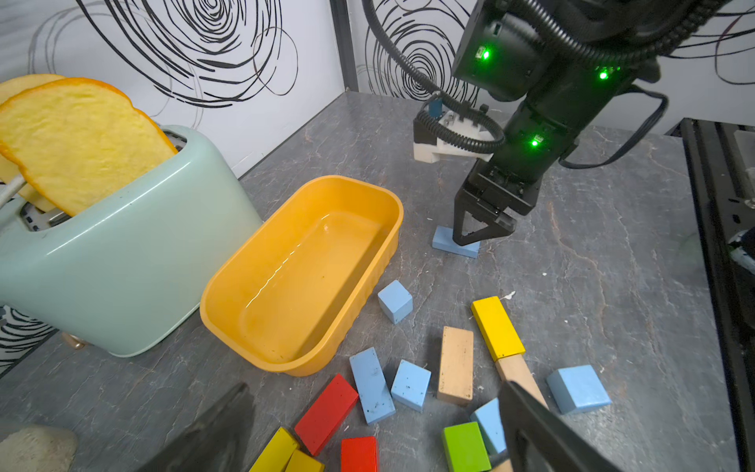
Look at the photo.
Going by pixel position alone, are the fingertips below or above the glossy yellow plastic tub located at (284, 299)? Below.
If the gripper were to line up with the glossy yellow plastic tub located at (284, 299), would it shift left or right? left
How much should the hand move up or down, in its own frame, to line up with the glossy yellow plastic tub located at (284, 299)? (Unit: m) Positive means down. 0.135
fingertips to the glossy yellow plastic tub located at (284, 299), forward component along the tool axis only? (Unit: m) 0.212
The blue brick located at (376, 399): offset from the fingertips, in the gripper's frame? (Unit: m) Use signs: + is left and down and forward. (-0.001, 0.157, 0.099)
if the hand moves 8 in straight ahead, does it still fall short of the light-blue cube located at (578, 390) No.
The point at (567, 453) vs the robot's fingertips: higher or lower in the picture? Lower.
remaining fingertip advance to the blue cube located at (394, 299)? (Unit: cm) 17.6
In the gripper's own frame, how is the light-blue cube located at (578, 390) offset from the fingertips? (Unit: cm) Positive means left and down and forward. (-17.6, 12.6, 8.5)
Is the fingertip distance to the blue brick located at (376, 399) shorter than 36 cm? Yes.
